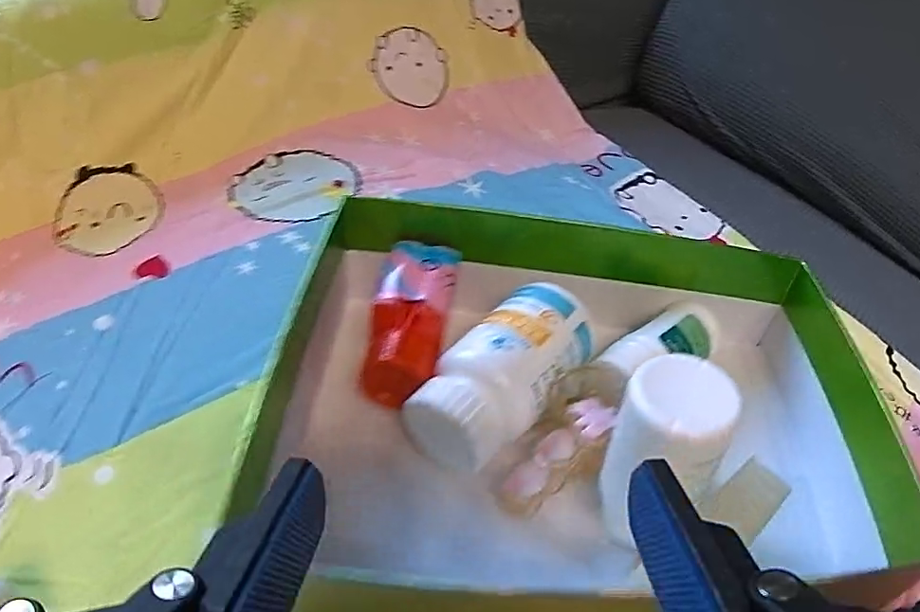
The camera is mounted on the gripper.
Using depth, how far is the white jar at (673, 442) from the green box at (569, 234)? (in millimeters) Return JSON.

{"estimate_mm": 149}

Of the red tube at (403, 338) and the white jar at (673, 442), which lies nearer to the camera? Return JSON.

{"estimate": "white jar"}

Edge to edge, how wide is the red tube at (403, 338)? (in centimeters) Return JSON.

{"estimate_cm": 3.6}

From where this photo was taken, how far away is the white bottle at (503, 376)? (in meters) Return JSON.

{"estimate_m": 0.249}

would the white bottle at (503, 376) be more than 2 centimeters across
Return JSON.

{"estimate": true}

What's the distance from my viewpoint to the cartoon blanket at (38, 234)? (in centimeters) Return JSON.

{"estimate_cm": 34.8}

